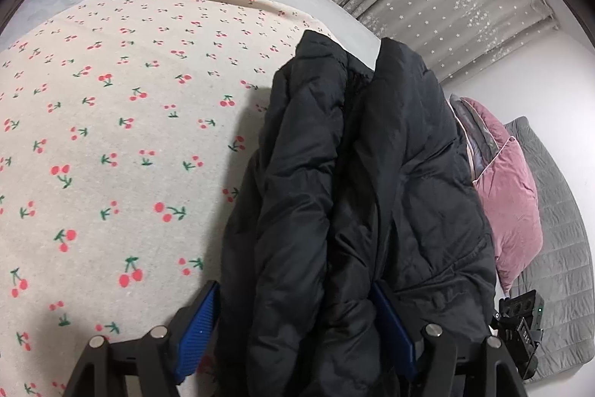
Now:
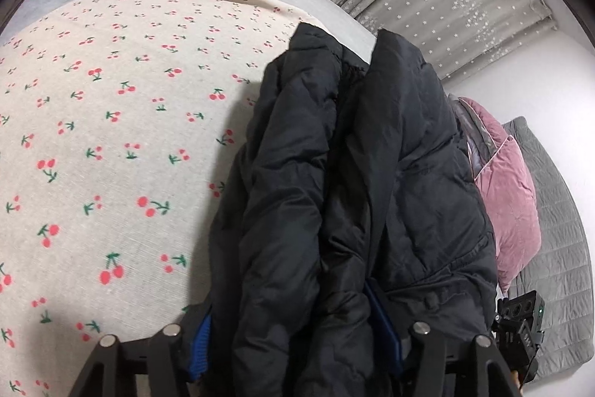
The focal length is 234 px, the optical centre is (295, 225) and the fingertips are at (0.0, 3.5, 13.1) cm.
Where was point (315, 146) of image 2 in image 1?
[323, 153]
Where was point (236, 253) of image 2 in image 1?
[251, 256]
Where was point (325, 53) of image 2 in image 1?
[331, 61]
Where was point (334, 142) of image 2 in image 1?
[342, 148]
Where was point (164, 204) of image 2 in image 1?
[180, 209]
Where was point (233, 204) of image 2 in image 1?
[247, 209]
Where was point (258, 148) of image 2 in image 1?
[270, 156]
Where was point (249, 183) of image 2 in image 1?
[262, 190]
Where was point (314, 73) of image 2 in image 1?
[320, 82]
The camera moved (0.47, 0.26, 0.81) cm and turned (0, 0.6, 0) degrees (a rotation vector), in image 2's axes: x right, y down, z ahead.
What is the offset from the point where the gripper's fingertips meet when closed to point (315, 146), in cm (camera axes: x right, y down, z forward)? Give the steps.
Same point in image 1: (323, 153)
Lens distortion: small
Without the rotation = (323, 153) rotated by (0, -0.6, 0) degrees = (321, 153)
Disparity in y = 153 − 146 = 7 px, too small to triangulate
Estimated depth ≈ 11.1 cm
Right of the camera ≈ 1.0 cm
Down from the camera ≈ -3.9 cm
From the fingertips = (right, down, depth) − fingertips = (1.0, -3.9, 11.1) − (0.0, 3.5, 13.1) = (1.0, -7.4, -2.0) cm
Between the fingers? no
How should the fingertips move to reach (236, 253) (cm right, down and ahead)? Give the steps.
Same point in image 1: (251, 256)
Lens distortion: too large to triangulate
Estimated depth ≈ 11.1 cm
Right of the camera = (x − centre x) × depth ÷ focal length = (236 − 295) × 11.1 ÷ 234 = -2.8 cm
Down from the camera = (y − centre y) × depth ÷ focal length = (253 − 225) × 11.1 ÷ 234 = 1.3 cm
From the fingertips = (right, down, depth) − fingertips = (-2.8, 1.3, 11.1) − (0.0, 3.5, 13.1) = (-2.8, -2.2, -2.0) cm
Between the fingers? no
